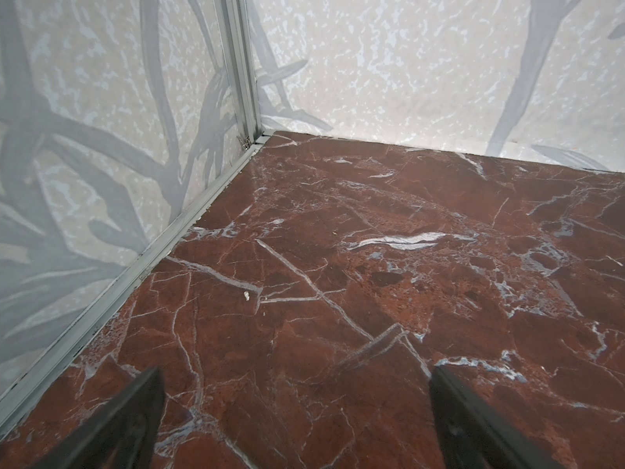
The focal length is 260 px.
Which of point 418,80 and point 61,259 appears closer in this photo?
point 61,259

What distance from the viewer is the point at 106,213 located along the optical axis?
0.269m

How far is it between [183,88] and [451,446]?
0.408m

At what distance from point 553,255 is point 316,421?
0.250 meters

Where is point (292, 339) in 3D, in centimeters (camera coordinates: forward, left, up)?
(19.6, 1.6, -7.3)

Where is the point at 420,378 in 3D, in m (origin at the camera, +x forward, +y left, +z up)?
(0.178, -0.071, -0.089)

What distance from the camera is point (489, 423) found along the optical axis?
0.227 feet

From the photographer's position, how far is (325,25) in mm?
363

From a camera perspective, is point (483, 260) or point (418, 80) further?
point (418, 80)

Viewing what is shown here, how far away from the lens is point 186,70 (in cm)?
33.3

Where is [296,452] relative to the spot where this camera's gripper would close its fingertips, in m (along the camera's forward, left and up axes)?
(0.056, 0.004, -0.066)

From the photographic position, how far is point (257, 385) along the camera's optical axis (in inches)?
6.83

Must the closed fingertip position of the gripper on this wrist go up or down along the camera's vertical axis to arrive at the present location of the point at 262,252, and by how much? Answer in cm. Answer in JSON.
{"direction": "up", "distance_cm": 3.4}

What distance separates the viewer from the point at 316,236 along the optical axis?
26.9 cm

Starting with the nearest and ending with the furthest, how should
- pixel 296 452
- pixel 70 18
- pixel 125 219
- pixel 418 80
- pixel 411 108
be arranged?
pixel 296 452, pixel 70 18, pixel 125 219, pixel 418 80, pixel 411 108

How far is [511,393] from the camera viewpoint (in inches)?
6.78

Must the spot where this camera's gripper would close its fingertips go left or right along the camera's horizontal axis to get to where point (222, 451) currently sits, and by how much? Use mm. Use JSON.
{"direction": "left", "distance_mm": 47}

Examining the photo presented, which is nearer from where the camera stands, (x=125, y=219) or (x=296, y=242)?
(x=296, y=242)

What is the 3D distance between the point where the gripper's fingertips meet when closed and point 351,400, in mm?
94

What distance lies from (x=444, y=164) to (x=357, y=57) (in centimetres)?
18.7

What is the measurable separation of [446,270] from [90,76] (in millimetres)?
365

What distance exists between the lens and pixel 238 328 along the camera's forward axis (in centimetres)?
20.2

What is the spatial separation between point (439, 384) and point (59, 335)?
334 mm

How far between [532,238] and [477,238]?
0.051 metres

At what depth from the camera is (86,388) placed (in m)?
0.171

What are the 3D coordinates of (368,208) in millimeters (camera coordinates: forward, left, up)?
(298, -62, 27)

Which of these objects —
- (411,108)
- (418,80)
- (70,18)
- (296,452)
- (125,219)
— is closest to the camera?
(296,452)
